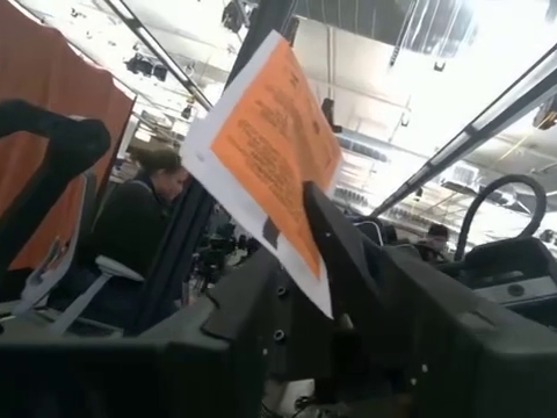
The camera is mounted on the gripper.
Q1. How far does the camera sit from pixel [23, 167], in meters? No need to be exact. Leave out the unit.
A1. 2.70

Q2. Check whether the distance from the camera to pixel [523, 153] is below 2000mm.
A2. no

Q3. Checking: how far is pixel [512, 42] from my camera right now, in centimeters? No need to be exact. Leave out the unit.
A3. 251

